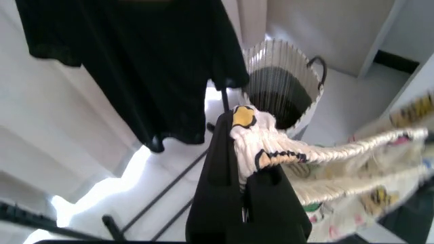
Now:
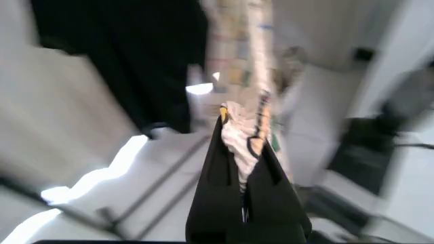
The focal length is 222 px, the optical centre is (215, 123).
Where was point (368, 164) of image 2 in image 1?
[409, 204]
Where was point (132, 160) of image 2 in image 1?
[139, 169]
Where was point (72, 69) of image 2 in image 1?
[76, 79]
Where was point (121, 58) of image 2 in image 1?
[130, 75]
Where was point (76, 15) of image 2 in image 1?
[79, 29]
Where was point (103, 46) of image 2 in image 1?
[110, 63]
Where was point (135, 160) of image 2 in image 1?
[142, 169]
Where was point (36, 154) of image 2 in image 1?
[39, 168]
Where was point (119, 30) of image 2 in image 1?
[128, 45]
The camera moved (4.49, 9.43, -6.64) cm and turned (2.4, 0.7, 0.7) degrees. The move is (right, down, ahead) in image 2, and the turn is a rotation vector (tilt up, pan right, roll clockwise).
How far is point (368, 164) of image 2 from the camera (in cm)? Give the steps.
In image 1: (409, 204)
Lens distortion: small
Corrected for the turn = (409, 204) rotated by (-2.4, -0.7, -0.7) degrees = (408, 211)
Parallax in y = 211 − 164 = 47 px
Pixels from centre = 211 − 123 = 88 px
Depth = (focal length × move down − pixels from centre × move ahead) ÷ parallax = (222 × 9.43 − 88 × (-6.64)) ÷ 47 = (2093.46 − (-584.32)) ÷ 47 = 2677.78 ÷ 47 = 57.0 cm
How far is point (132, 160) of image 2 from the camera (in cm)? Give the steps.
In image 1: (139, 169)
Lens distortion: small
Corrected for the turn = (139, 169) rotated by (-2.4, -0.7, -0.7) degrees = (136, 180)
Parallax in y = 180 − 160 = 20 px
Pixels from centre = 180 − 123 = 57 px
Depth = (focal length × move down − pixels from centre × move ahead) ÷ parallax = (222 × 9.43 − 57 × (-6.64)) ÷ 20 = (2093.46 − (-378.48)) ÷ 20 = 2471.94 ÷ 20 = 123.6 cm
